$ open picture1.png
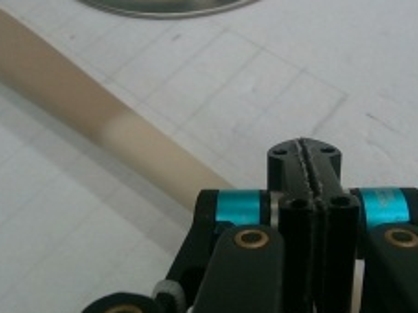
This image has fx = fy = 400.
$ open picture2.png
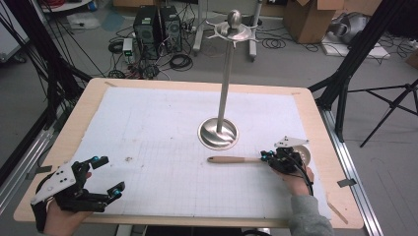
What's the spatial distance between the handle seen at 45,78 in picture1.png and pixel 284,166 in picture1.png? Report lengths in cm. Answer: It comes to 10.8 centimeters.
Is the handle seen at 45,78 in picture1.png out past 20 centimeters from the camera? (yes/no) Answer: No.
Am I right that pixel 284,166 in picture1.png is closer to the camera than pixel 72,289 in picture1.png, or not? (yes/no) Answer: Yes.
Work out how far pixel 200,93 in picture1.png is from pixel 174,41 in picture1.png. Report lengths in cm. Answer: I get 3.0 centimeters.
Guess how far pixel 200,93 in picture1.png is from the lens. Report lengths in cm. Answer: About 15.2 centimeters.
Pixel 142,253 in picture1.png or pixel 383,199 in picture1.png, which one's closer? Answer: It's pixel 383,199 in picture1.png.
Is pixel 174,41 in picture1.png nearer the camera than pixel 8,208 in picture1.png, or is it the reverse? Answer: pixel 8,208 in picture1.png
